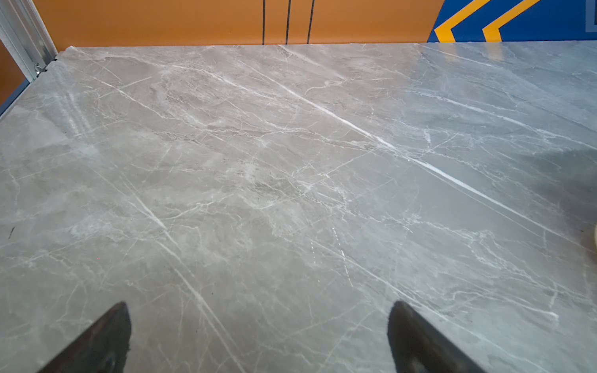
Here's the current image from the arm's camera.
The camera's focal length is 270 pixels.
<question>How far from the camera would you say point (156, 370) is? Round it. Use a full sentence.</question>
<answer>Measured from the camera, point (156, 370) is 14 centimeters away.</answer>
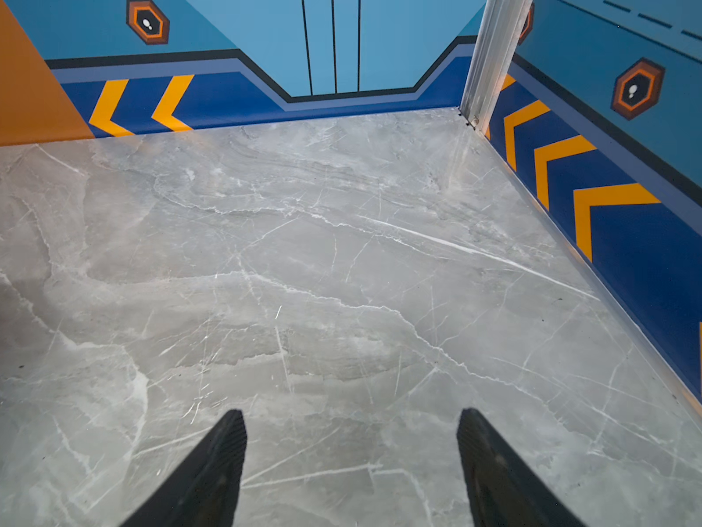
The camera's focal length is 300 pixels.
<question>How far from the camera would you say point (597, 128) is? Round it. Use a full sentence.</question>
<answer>Measured from the camera, point (597, 128) is 30 centimeters away.</answer>
